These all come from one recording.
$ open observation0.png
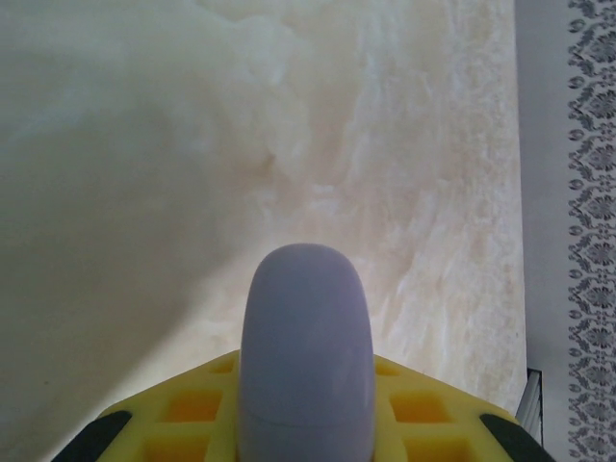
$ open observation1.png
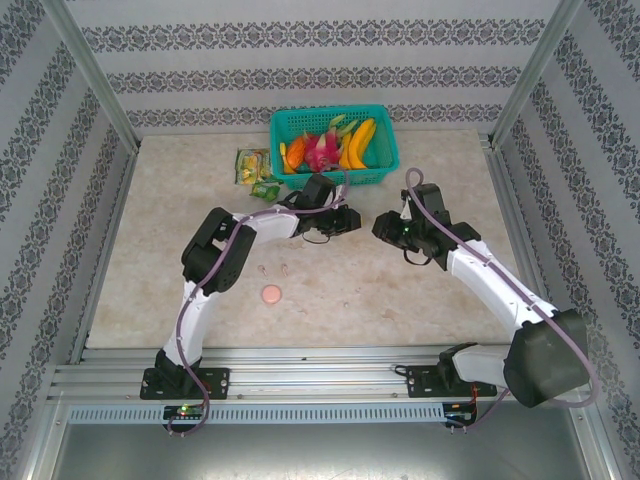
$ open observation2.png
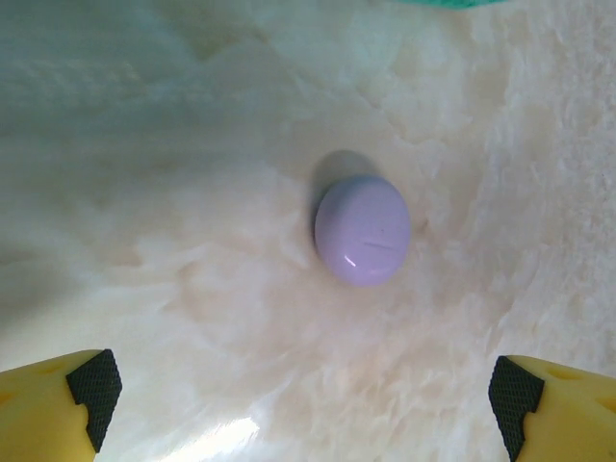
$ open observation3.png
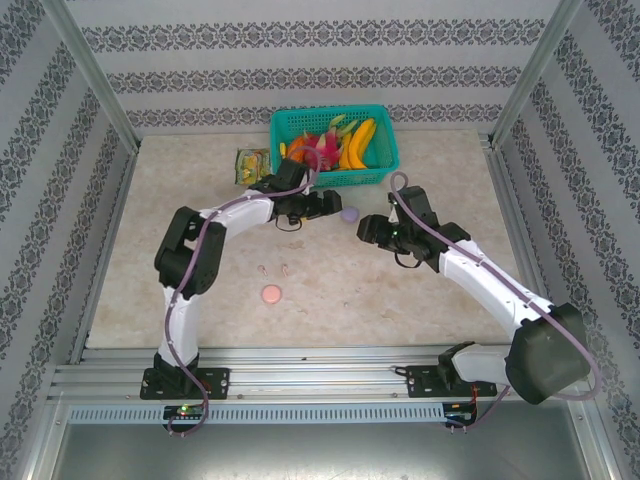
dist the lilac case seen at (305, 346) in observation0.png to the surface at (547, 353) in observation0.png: 622 mm
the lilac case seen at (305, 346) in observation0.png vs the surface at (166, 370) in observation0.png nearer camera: the lilac case seen at (305, 346) in observation0.png
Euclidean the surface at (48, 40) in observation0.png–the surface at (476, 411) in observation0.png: 111 mm
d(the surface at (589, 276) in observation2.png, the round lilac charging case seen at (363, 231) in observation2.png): 334 mm
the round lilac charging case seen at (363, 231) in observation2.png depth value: 156 mm
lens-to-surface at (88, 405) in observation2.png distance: 83 mm
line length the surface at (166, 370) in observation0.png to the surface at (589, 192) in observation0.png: 527 mm
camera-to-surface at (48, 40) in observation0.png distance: 80 mm
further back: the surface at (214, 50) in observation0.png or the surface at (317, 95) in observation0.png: the surface at (317, 95) in observation0.png
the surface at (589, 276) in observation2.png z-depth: 366 mm
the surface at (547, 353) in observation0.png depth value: 543 mm
